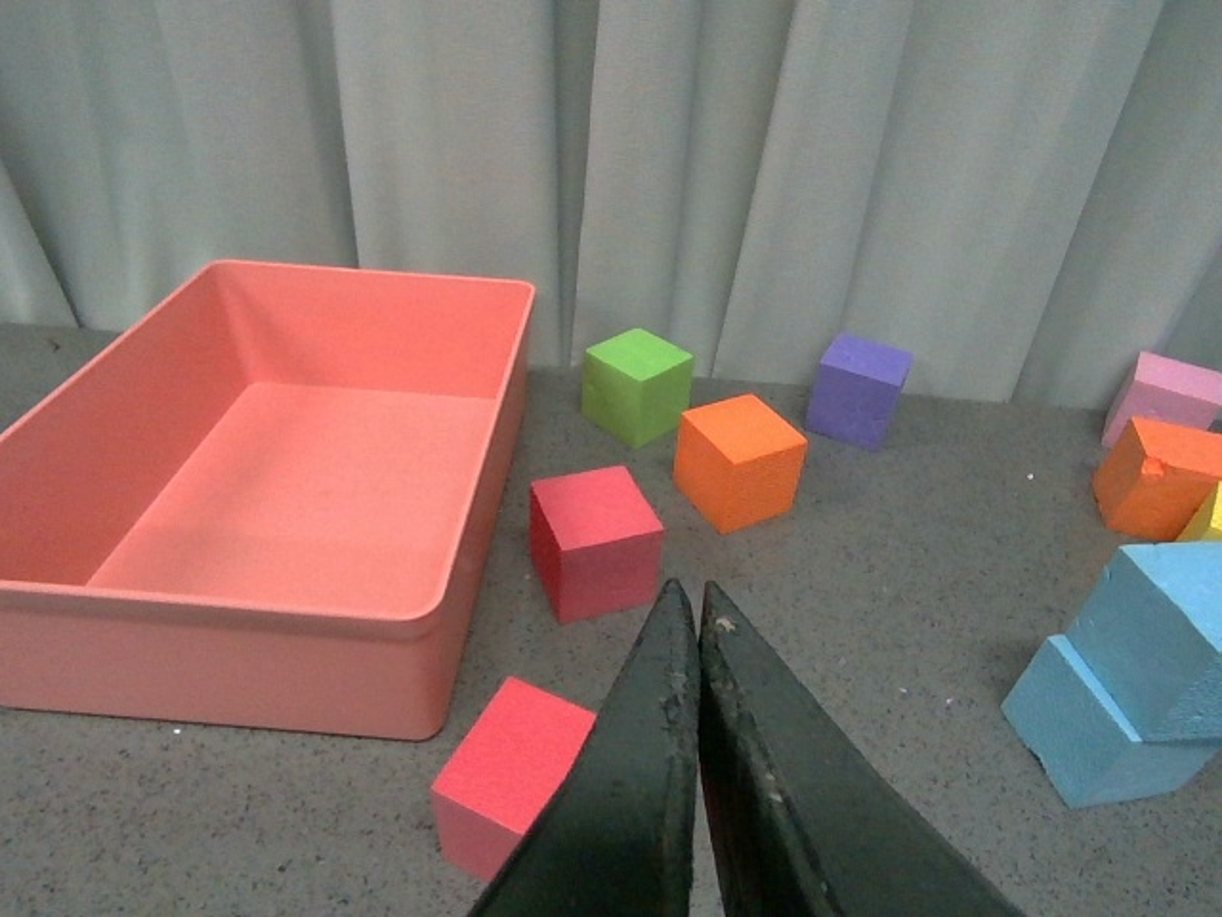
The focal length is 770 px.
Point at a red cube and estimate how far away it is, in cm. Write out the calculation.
Location: (510, 770)
Endpoints: (445, 856), (558, 696)
Apparent size = sqrt((558 - 445)^2 + (856 - 696)^2) = 196 px
Physical size ≈ 8.1 cm
Depth = focal length * physical size / apparent size = 770 * 8.1 / 196 = 31.8 cm
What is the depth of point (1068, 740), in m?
0.362
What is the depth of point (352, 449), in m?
0.564
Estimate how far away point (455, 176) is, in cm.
60.4
